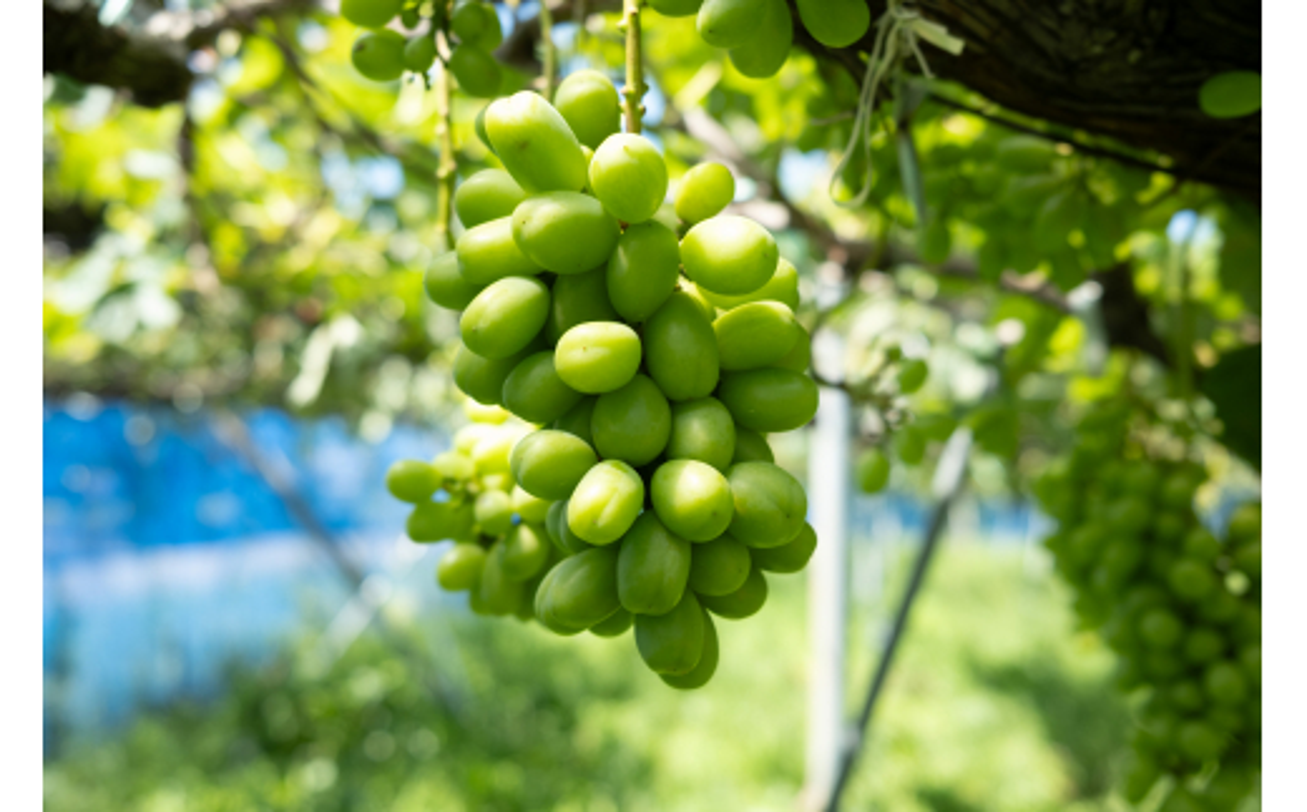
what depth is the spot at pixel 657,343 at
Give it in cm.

~28.2 cm

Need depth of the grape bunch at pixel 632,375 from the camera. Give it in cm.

~27.9 cm

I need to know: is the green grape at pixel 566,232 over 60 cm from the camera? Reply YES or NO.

NO

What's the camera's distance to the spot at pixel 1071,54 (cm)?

~36.9 cm

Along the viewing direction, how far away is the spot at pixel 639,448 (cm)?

~28.0 cm

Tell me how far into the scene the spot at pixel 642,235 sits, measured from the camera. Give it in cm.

~27.6 cm

